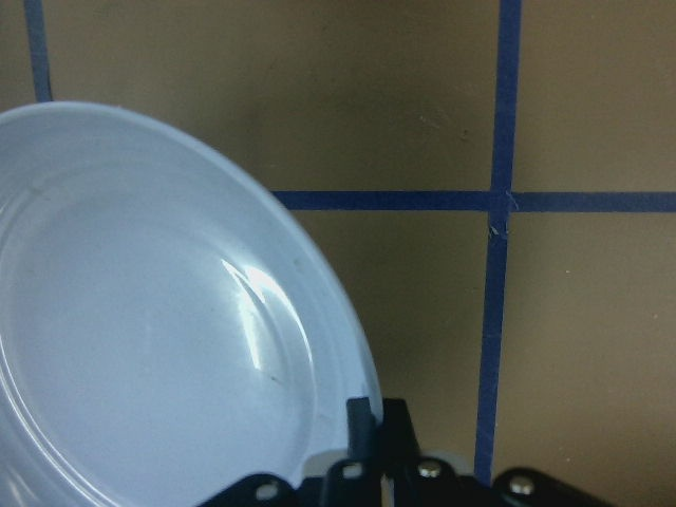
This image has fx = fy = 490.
I want to know how far the point at (455, 181) is from the camera. [meters] Just the number.
=> 0.245
Length of the straight line joining the point at (433, 194) and the point at (241, 177)? [meters] Just the number.
=> 0.115
Find the distance between the point at (455, 181) and the point at (360, 482). [meters] Just the number.
=> 0.169
Depth check: is the point at (199, 106) in front of the point at (69, 374) from the camera's point of view? Reply YES or NO.
=> NO
Find out if the point at (241, 177) is farther than 0.3 metres from the camera
Reply YES or NO.
=> NO
